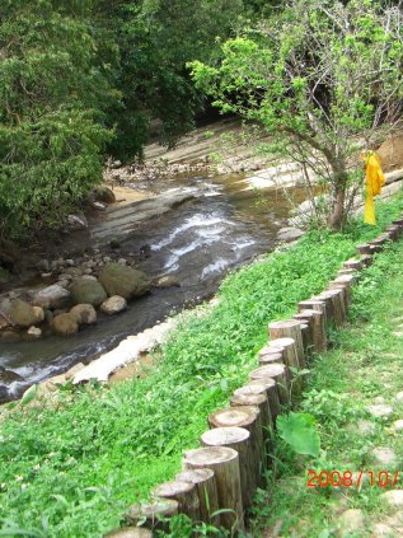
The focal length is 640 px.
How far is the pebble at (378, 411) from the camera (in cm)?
449.2
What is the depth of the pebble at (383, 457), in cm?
396.5
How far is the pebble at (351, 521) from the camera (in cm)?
343.0
